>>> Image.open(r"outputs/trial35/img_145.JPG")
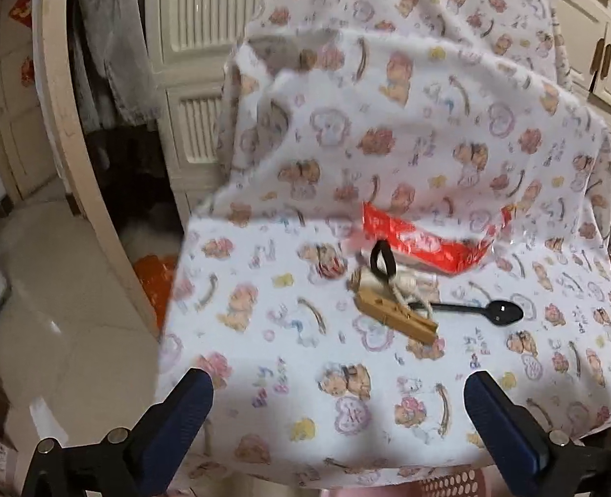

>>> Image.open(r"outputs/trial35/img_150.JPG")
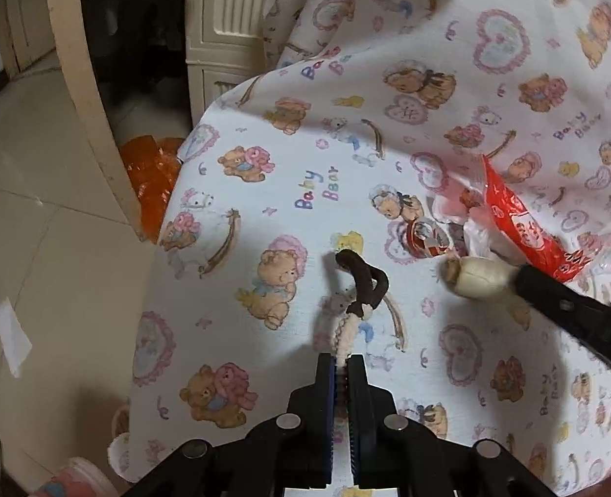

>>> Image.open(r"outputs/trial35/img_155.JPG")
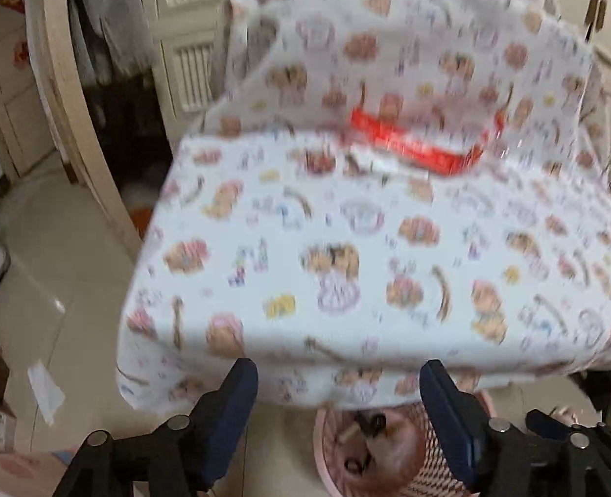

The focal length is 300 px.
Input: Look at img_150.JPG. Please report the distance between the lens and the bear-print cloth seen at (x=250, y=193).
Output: 16.8 cm
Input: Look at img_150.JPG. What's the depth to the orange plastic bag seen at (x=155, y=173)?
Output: 53.3 cm
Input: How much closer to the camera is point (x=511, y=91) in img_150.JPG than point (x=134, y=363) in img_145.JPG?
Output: 51.0 cm
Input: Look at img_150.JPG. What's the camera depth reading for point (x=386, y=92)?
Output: 14.3 cm
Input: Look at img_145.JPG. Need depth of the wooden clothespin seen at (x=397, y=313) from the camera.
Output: 22.1 cm
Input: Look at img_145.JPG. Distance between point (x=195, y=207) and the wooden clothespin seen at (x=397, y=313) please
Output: 59.7 cm
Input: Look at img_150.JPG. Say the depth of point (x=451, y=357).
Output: 14.3 cm
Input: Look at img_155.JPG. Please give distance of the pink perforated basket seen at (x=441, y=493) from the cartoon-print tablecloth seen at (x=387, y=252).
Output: 36.0 cm
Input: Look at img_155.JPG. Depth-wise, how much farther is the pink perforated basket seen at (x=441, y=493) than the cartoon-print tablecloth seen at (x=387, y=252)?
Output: 8.0 cm
